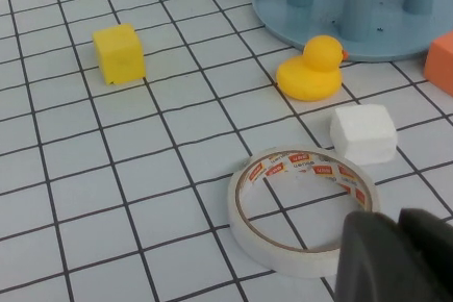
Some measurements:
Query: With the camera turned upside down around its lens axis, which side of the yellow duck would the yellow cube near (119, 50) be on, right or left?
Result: right
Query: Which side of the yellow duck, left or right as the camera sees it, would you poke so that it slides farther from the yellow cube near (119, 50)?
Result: left
